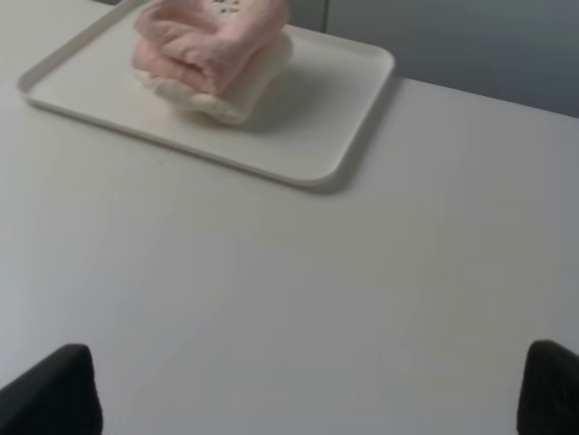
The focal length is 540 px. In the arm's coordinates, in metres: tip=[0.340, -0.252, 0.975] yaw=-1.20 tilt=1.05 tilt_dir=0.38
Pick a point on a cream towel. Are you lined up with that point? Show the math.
Cream towel: at (226, 101)
Where the gripper would land, going straight down: below the image
Offset right in the image ~ -0.064 m
Offset up in the image ~ 0.345 m
Image right, in the arm's axes = (cos(yaw), sin(yaw)) = (cos(-1.20), sin(-1.20)) = (0.362, -0.932)
Image up, in the arm's axes = (-sin(yaw), cos(yaw)) = (0.932, 0.362)
Move = offset right * image right + offset up * image up = -0.064 * (0.362, -0.932) + 0.345 * (0.932, 0.362) = (0.298, 0.185) m
Target = tip + move = (0.340, -0.252) + (0.298, 0.185) = (0.638, -0.067) m
Length of the move = sqrt(0.298**2 + 0.185**2) = 0.351 m
Lined up (within 0.02 m)? 0.351 >= 0.02, so no
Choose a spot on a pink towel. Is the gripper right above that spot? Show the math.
Pink towel: at (209, 35)
Where the gripper would land, going straight down: below the image
Offset right in the image ~ -0.078 m
Offset up in the image ~ 0.383 m
Image right, in the arm's axes = (cos(yaw), sin(yaw)) = (cos(-1.20), sin(-1.20)) = (0.362, -0.932)
Image up, in the arm's axes = (-sin(yaw), cos(yaw)) = (0.932, 0.362)
Move = offset right * image right + offset up * image up = -0.078 * (0.362, -0.932) + 0.383 * (0.932, 0.362) = (0.329, 0.211) m
Target = tip + move = (0.340, -0.252) + (0.329, 0.211) = (0.669, -0.041) m
Length of the move = sqrt(0.329**2 + 0.211**2) = 0.391 m
Lined up (within 0.02 m)? 0.391 >= 0.02, so no
